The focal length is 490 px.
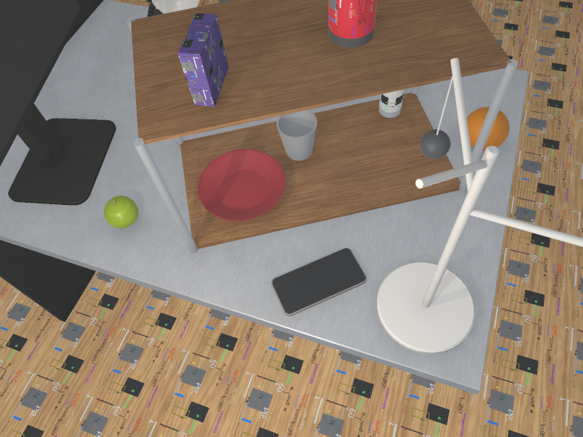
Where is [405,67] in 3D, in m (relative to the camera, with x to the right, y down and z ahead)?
(0.156, -0.207, 0.666)

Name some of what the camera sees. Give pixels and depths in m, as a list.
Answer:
- ball [435,144]: 0.639 m
- monitor [15,89]: 0.849 m
- plate [241,185]: 0.939 m
- phone [318,281]: 0.824 m

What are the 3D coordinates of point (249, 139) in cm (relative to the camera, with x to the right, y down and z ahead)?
(-8.6, -16.4, 100.4)

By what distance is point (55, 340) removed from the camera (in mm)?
1476

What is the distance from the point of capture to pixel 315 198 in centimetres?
91.5

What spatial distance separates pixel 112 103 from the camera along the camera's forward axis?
3.599 feet

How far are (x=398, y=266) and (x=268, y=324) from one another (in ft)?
0.788

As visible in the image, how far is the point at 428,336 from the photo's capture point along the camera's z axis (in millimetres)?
756

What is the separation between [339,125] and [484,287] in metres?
0.429

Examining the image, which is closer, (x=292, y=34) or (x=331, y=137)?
(x=292, y=34)

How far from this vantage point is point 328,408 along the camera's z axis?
131.8cm

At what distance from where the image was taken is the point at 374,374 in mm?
1357

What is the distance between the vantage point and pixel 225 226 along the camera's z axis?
89.7cm

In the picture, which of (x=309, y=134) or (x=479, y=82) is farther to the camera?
(x=479, y=82)

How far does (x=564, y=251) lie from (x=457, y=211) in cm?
83.8

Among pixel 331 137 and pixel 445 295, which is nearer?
pixel 445 295

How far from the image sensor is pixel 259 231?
0.886 metres

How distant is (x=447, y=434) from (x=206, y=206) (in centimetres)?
89.1
